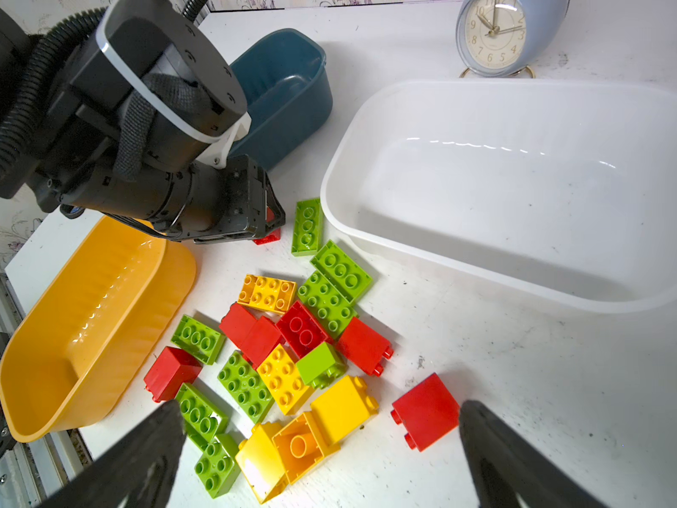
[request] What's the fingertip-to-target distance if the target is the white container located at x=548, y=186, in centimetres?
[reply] Roughly 27.9cm
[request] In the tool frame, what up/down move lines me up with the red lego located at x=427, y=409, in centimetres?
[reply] 9.1cm down
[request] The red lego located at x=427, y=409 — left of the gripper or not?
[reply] No
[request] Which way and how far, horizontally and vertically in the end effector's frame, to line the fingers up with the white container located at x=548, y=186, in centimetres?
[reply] 20.7cm right, 2.3cm up
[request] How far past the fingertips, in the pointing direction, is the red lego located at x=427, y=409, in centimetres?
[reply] Roughly 6.7cm
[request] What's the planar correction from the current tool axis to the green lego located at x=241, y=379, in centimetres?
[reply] 7.3cm left, 14.4cm down
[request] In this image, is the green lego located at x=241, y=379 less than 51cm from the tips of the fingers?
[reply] Yes
